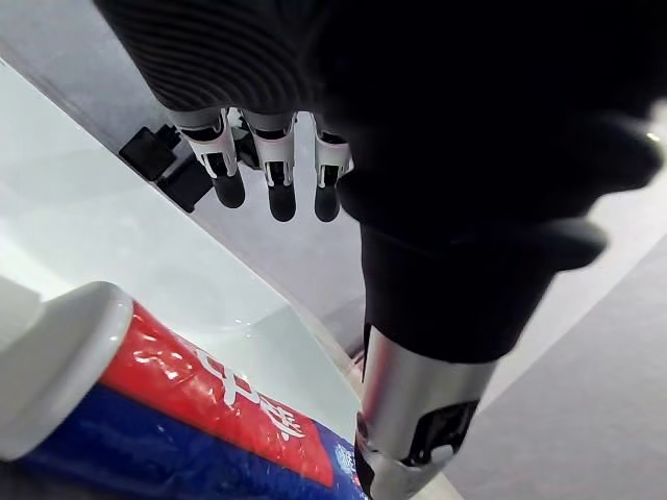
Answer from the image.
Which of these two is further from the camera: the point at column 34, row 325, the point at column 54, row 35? the point at column 54, row 35
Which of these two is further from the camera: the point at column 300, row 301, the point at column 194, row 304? the point at column 300, row 301
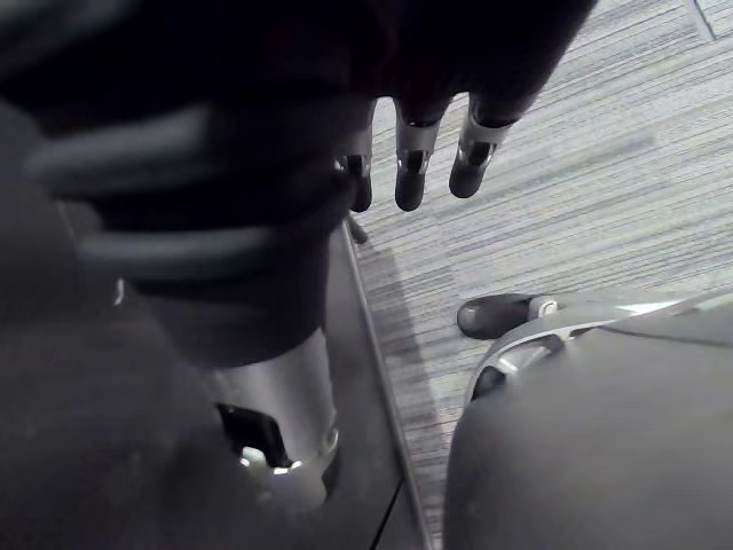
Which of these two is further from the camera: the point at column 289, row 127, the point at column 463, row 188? the point at column 463, row 188
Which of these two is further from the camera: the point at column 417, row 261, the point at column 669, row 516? the point at column 417, row 261
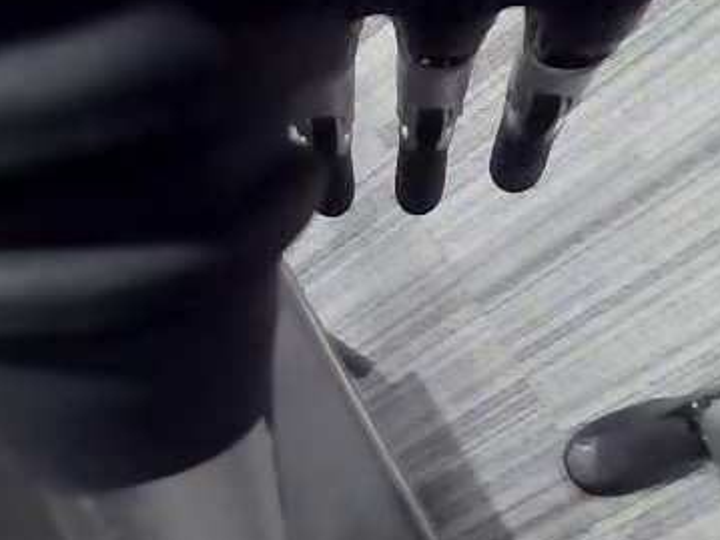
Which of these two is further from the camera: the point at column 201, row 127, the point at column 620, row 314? the point at column 620, row 314
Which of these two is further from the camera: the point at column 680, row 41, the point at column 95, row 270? the point at column 680, row 41
